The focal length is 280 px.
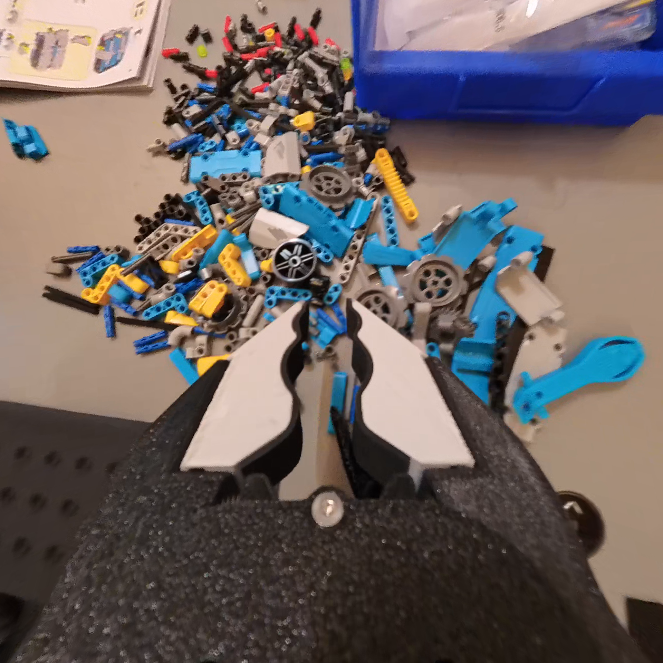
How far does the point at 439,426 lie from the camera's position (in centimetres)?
7.1

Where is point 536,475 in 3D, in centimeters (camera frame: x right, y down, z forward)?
(4.5, 3.1, 6.1)

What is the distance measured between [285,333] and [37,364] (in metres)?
0.224

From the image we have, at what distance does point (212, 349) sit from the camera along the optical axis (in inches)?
7.75

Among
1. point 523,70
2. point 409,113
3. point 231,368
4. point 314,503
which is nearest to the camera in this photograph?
point 314,503

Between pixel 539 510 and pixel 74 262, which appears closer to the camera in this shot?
pixel 539 510

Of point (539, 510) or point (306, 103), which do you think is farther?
point (306, 103)

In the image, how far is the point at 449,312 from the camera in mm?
166

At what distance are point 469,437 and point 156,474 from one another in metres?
0.073

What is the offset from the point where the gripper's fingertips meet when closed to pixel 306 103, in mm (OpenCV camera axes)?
(-18, -160, 62)

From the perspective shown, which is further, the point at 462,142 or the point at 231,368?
the point at 462,142

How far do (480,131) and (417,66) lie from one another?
0.077m

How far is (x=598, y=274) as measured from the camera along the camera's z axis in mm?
184

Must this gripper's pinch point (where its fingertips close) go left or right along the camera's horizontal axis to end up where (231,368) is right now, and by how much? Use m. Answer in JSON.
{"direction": "left", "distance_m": 0.031}

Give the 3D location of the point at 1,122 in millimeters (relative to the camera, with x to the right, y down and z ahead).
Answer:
(-296, -188, 250)

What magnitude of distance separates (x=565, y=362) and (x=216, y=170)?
0.917 ft

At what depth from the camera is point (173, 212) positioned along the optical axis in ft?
0.692

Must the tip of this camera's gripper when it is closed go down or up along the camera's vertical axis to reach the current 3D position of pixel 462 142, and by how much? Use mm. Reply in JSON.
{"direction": "up", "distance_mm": 127}

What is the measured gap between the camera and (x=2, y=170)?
0.241m

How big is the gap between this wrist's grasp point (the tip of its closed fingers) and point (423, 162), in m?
0.144

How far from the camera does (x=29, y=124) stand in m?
0.247

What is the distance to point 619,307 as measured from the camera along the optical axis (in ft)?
0.587

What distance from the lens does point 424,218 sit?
202mm

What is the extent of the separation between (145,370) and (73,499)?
0.082m

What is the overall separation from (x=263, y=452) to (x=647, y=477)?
0.226 meters

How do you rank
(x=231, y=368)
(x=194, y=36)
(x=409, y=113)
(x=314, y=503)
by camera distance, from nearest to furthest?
1. (x=314, y=503)
2. (x=231, y=368)
3. (x=409, y=113)
4. (x=194, y=36)

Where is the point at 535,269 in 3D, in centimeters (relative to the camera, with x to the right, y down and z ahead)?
(13.2, -4.0, 18.1)
